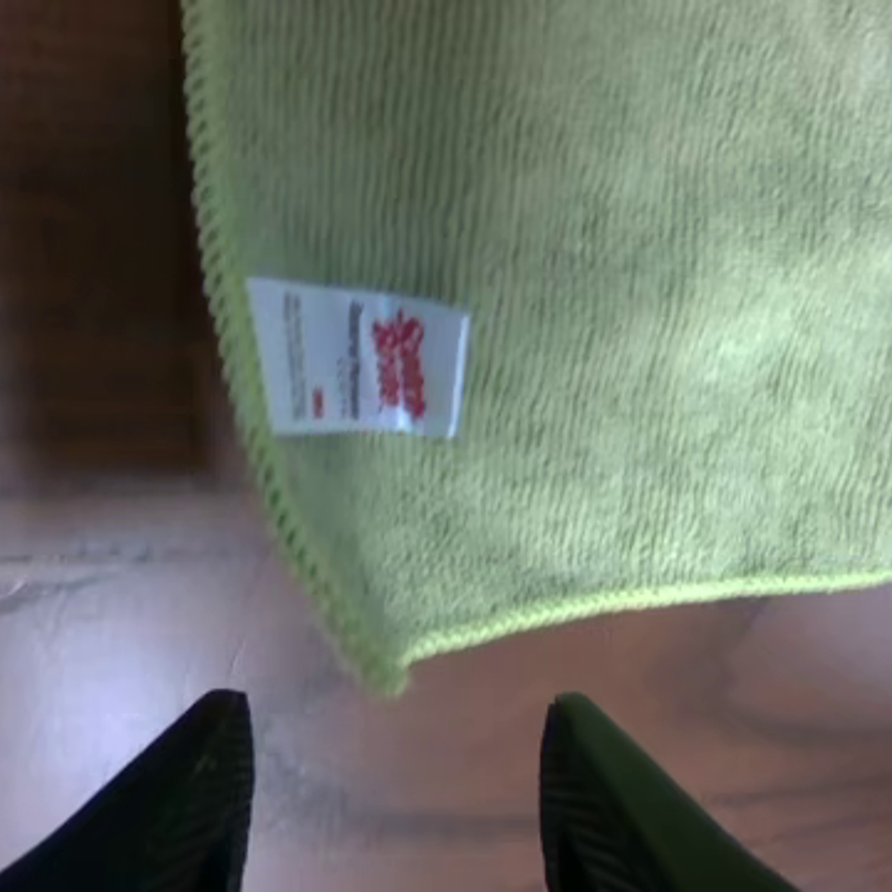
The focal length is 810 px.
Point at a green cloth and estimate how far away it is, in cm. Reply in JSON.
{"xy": [789, 219], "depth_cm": 14.1}
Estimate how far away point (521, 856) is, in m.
0.17
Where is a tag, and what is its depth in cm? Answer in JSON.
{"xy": [365, 348], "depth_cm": 12.5}
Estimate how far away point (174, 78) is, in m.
0.11
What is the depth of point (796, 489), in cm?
16.0
